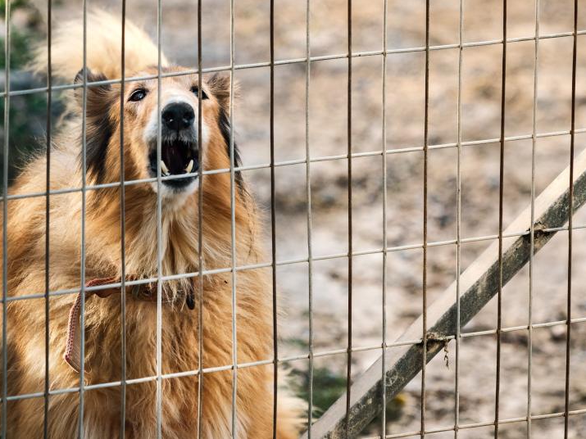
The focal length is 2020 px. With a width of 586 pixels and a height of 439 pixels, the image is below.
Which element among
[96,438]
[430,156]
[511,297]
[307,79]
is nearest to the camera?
[307,79]

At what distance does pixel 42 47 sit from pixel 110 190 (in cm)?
391

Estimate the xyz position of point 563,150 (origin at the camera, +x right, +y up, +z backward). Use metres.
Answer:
(1.92, 0.49, -14.29)

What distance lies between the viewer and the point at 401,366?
6.36m

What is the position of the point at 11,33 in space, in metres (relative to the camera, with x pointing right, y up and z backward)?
(-1.80, 1.19, -12.97)

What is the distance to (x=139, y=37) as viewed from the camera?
996 centimetres

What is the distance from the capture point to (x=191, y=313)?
7397mm

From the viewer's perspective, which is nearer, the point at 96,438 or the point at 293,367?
the point at 96,438

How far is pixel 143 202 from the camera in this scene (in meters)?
7.61

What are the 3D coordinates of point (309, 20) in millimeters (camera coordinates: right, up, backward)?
(45, 550, -5555)

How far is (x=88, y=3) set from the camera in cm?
1645

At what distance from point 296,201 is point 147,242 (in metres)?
6.23

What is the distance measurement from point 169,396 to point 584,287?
5.11 m

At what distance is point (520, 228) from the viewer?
6.47 meters

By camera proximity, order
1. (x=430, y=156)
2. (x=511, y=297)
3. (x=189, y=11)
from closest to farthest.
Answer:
(x=511, y=297) < (x=430, y=156) < (x=189, y=11)

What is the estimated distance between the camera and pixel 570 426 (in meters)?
9.37

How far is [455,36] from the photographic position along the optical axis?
17060 mm

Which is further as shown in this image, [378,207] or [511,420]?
[378,207]

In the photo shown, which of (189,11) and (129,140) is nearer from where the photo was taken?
(129,140)

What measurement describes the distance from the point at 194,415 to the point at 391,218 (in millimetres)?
6117

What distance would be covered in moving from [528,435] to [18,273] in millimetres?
2301

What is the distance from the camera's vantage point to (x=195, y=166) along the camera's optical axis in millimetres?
7576

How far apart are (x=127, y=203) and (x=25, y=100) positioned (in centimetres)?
643
